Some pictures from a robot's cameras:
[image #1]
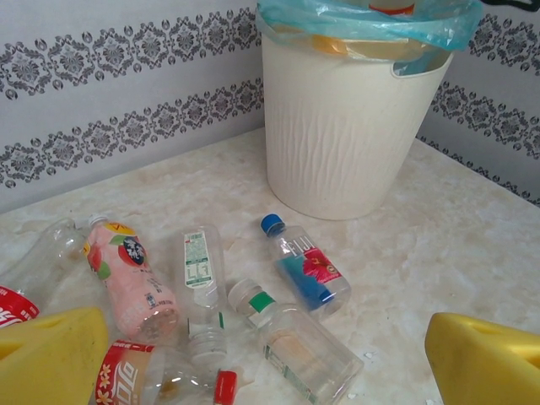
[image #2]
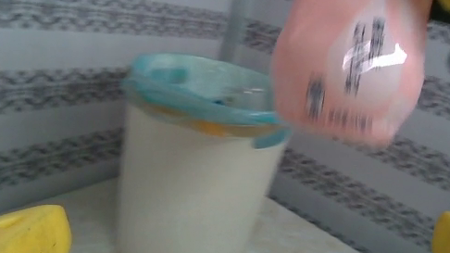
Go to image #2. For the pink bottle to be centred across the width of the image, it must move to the left.
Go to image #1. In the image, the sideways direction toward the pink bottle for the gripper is left.
